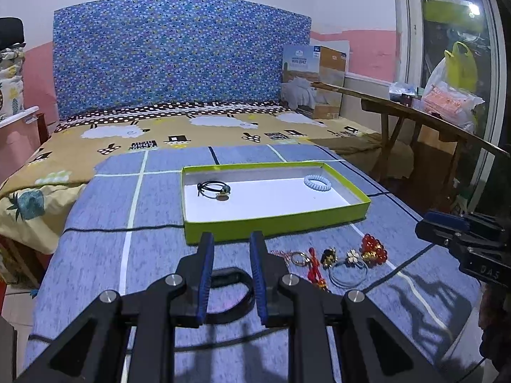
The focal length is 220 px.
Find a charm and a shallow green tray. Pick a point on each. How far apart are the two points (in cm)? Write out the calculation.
Charm: pixel (214, 189), depth ≈ 33.5 cm
Shallow green tray: pixel (269, 223), depth ≈ 25.5 cm
Difference in the image plane ≈ 8.1 cm
Depth difference = 33.5 − 25.5 = 8.0 cm
Distance = √(difference in the image plane² + depth difference²) = √(8.1² + 8.0²) = 11.4 cm
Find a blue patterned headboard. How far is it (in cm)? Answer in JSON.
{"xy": [181, 51], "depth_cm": 124.9}
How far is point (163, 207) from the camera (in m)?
0.31
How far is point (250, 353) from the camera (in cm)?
13.4
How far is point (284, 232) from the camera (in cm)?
27.0
